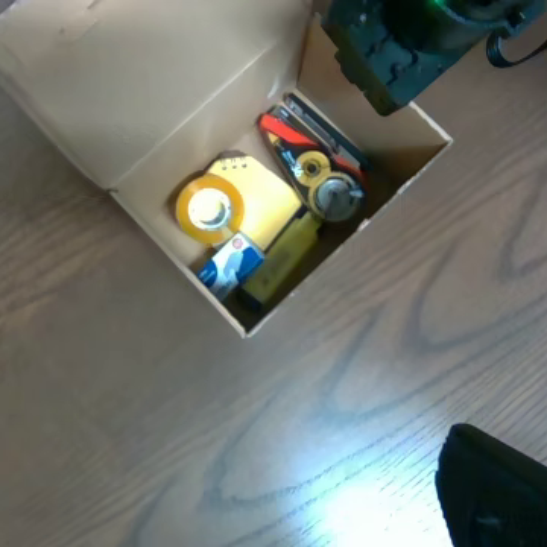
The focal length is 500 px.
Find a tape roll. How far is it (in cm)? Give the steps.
Pixel: (208, 199)
Opposite edges: (179, 194), (240, 224)
Span in pixels = sqrt((240 - 179)^2 + (224 - 194)^2) = 68 px
Physical span: about 5.5 cm
Distance = focal length * physical span / span in pixels = 500 * 5.5 / 68 = 40.4 cm
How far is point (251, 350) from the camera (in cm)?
41.2
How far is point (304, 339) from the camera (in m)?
0.41
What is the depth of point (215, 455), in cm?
40.2
